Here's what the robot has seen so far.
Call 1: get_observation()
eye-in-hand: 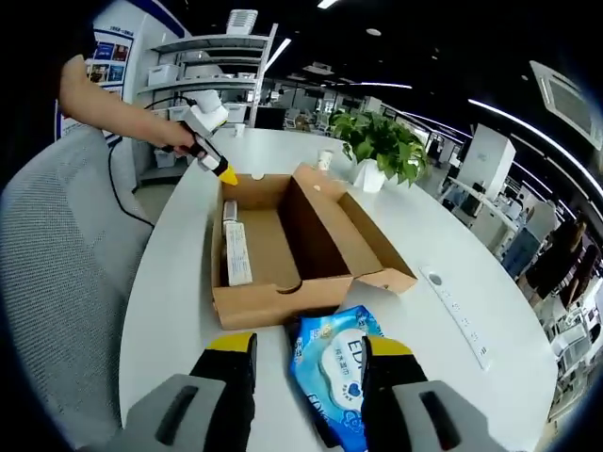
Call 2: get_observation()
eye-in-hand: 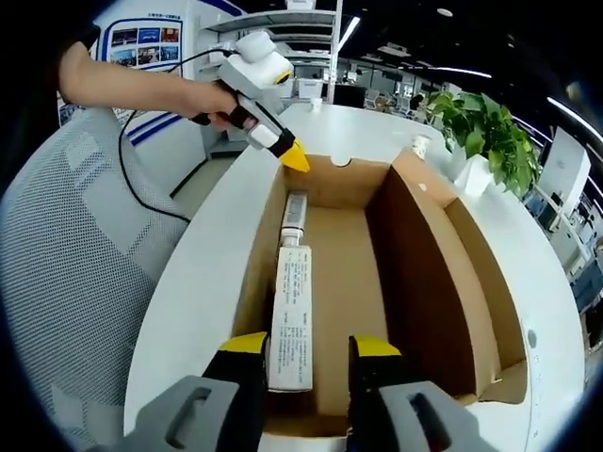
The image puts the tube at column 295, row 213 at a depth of 26 cm.
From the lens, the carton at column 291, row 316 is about 13 cm away.
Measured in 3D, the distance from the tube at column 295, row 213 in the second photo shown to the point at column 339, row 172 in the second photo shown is 9 cm.
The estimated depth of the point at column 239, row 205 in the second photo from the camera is 31 cm.
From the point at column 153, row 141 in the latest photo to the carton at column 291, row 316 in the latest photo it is 188 cm.
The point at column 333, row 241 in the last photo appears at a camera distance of 26 cm.
